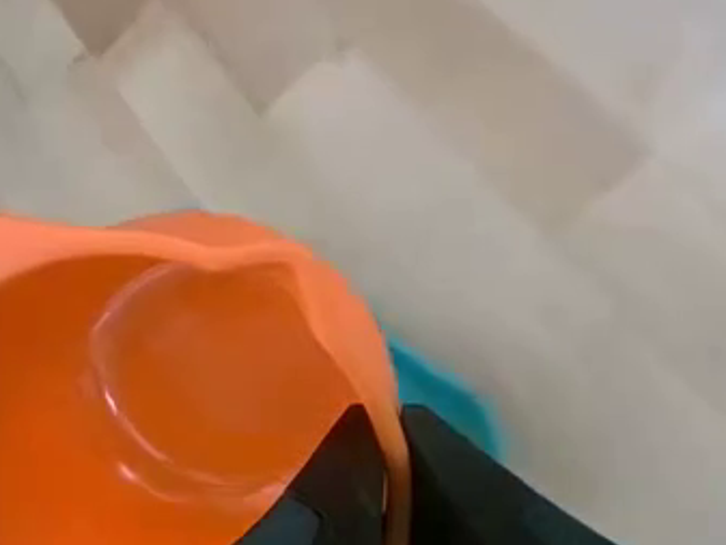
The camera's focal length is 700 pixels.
Input: Let me know the depth of the orange plastic measuring cup seen at (119, 401). In cm, please.
Output: 13.0 cm.
Input: Which one is closer to the lens, pixel (563, 412) or pixel (35, 386), in this image?
Output: Pixel (35, 386).
Input: Pixel (123, 136) farther than pixel (5, 520) by (cm)?
Output: 22.9 cm.
Input: Of the two, pixel (711, 315) and pixel (91, 386), which is closest to the camera?
Output: Pixel (91, 386).
Input: what depth is pixel (546, 250) at
In cm, please.
Output: 25.2 cm.
Input: For the log: distance between the orange plastic measuring cup seen at (119, 401) and pixel (711, 315) (cm)?
Output: 18.6 cm.
